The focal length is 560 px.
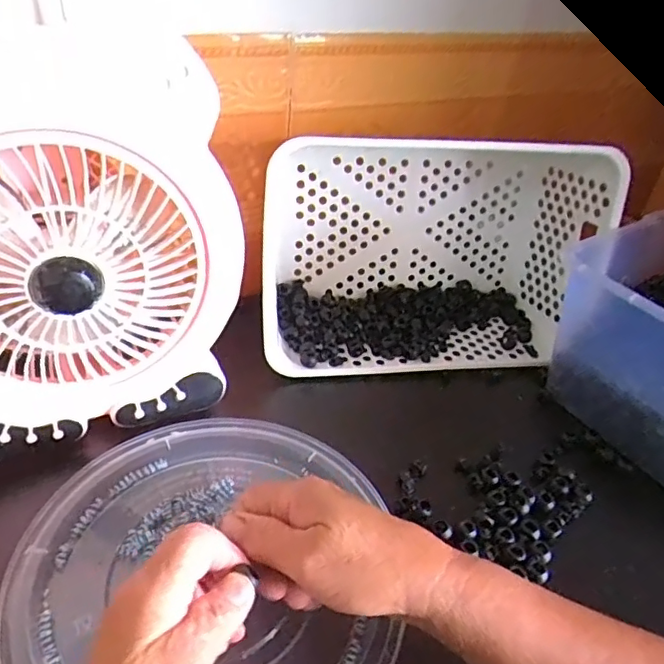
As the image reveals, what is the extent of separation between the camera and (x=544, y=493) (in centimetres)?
42.5

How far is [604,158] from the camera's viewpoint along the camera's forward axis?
0.520 m

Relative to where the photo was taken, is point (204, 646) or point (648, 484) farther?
point (648, 484)

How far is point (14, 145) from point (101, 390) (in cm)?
18.3

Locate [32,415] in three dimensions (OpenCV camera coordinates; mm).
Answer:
(-217, 60, 406)

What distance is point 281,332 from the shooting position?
1.794 feet

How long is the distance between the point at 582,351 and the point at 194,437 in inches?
14.41

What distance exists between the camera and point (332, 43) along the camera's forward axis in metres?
0.503

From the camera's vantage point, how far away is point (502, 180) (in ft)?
1.987

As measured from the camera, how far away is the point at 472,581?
0.918 ft

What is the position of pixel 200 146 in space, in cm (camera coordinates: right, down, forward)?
(-8.9, -12.6, 38.1)

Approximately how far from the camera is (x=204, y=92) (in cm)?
36.5

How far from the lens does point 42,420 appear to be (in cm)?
41.1

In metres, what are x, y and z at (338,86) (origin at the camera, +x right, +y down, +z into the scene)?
(0.006, -0.235, 0.537)

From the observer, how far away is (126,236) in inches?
14.76

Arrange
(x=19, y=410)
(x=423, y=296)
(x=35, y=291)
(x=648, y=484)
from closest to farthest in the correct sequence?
(x=35, y=291) → (x=19, y=410) → (x=648, y=484) → (x=423, y=296)

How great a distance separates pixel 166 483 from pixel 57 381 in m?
0.109

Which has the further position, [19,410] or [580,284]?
[580,284]

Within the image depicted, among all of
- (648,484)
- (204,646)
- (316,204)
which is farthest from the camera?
(316,204)

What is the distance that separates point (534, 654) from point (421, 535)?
0.242 feet

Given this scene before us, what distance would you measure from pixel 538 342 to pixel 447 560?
1.096 feet

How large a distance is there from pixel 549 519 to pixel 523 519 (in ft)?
0.066

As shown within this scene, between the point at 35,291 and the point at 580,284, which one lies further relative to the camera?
the point at 580,284
